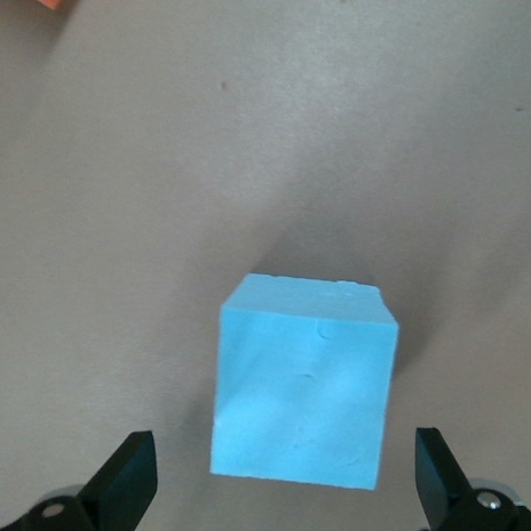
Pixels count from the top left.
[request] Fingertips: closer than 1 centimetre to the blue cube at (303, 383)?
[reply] no
